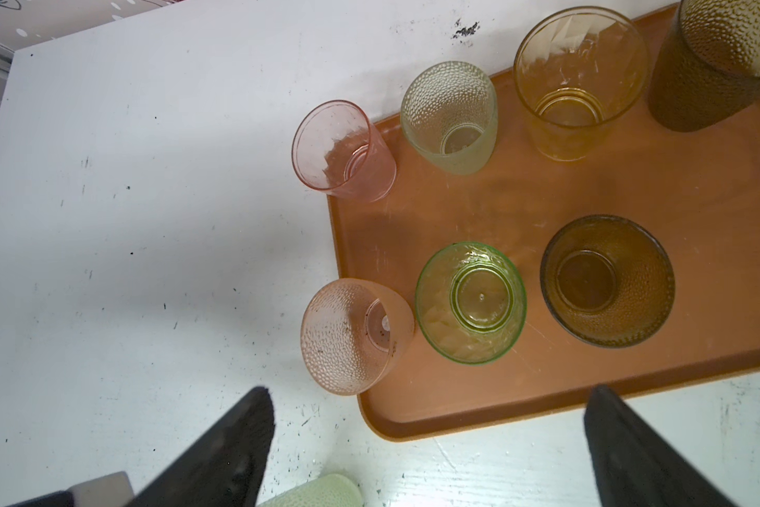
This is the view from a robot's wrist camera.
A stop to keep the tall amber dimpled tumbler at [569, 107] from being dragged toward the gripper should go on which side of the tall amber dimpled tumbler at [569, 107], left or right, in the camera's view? Left
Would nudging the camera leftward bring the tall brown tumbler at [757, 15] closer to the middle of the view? No
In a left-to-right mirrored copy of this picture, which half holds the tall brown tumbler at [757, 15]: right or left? Left
